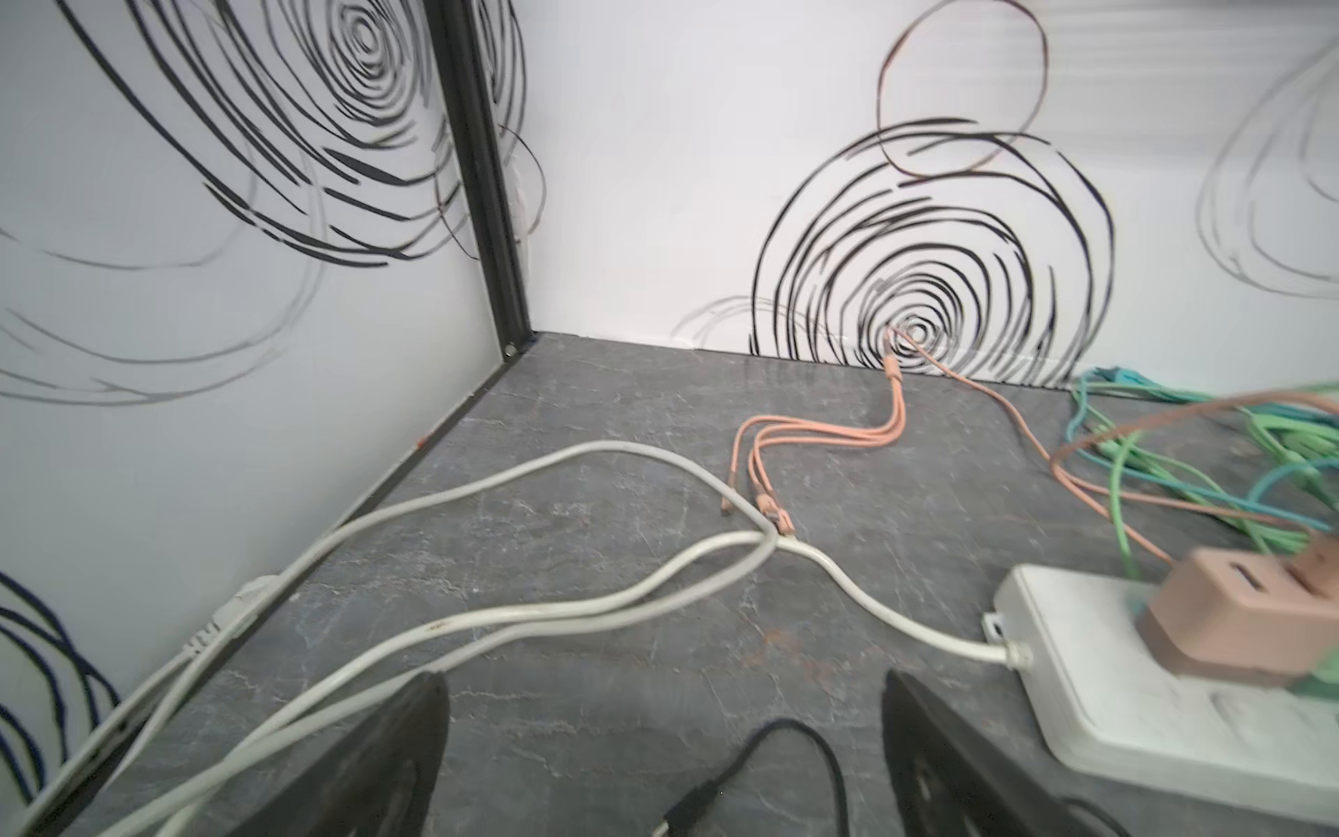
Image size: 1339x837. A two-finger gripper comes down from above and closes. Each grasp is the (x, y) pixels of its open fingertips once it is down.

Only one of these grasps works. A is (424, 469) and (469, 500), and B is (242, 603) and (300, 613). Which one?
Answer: B

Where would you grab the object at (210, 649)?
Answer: [[349, 518], [398, 553]]

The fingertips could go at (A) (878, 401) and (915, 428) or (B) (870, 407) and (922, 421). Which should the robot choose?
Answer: B

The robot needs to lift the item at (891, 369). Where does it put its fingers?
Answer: [[875, 405], [918, 413]]

